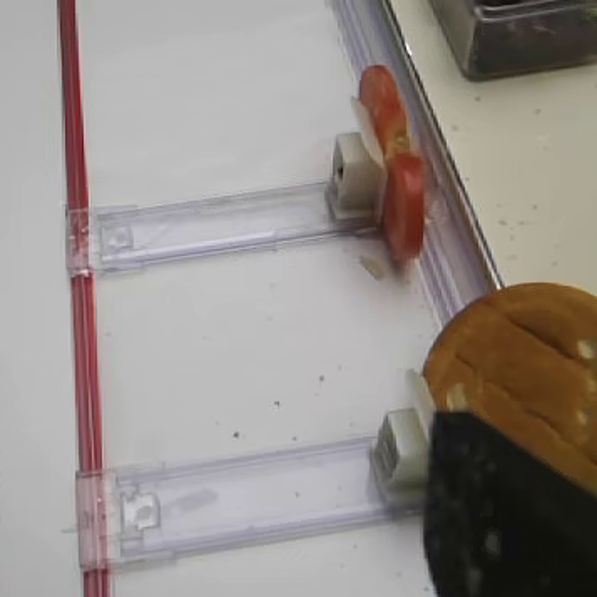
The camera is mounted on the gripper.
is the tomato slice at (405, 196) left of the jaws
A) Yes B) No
B
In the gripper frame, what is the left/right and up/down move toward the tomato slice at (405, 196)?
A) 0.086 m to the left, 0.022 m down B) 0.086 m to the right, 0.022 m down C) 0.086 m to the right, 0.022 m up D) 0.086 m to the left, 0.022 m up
B
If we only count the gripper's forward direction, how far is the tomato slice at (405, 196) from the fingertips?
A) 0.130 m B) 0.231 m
B
